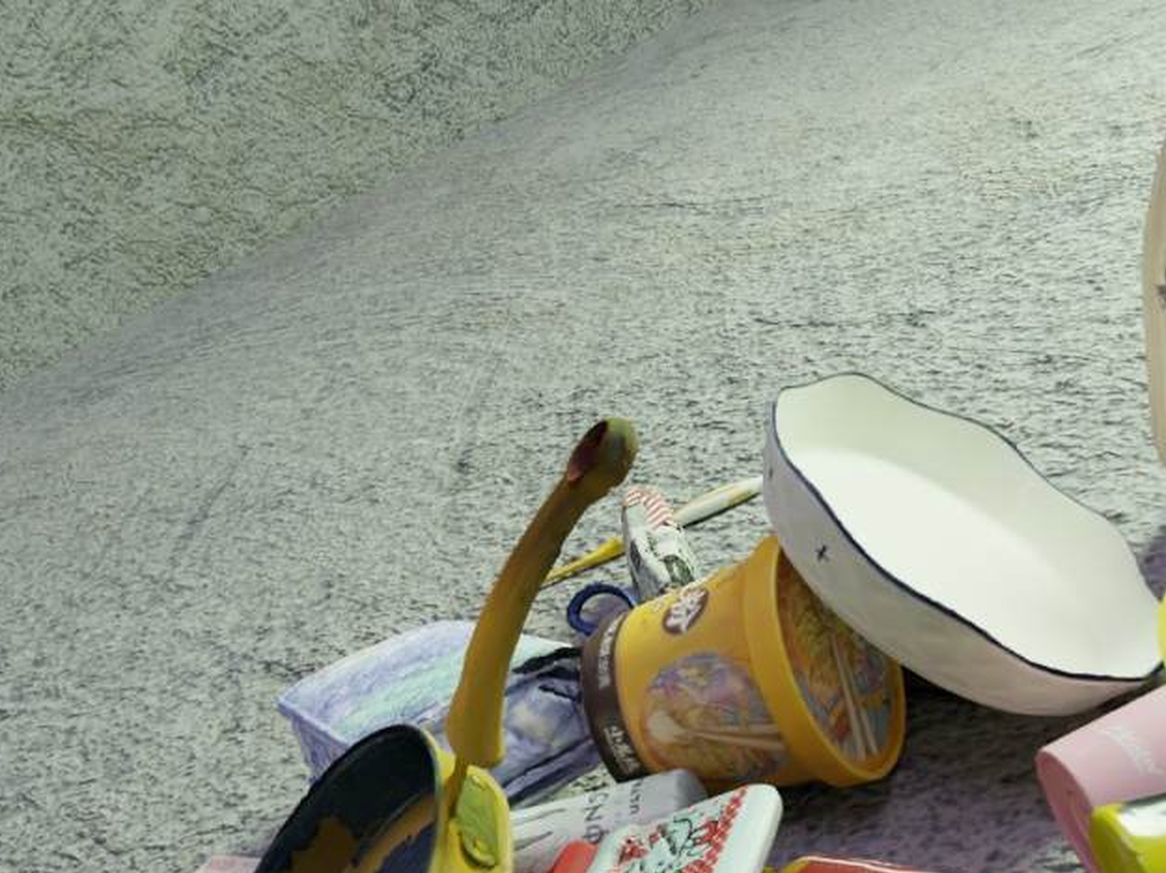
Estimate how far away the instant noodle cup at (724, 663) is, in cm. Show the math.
Endpoints: (581, 670), (902, 670)
Actual size ≈ 14.7 cm
Size in pixels = 902 - 581 = 321 px
Focal length ≈ 1710 px
Distance from the camera = focal length * actual size / size in pixels = 1710 * 14.7 / 321 = 78.3 cm
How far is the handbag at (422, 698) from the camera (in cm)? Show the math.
Endpoints: (277, 702), (596, 749)
Actual size ≈ 16.4 cm
Size in pixels = sqrt((596 - 277)^2 + (749 - 702)^2) = 322 px
Distance from the camera = focal length * actual size / size in pixels = 1710 * 16.4 / 322 = 87.1 cm
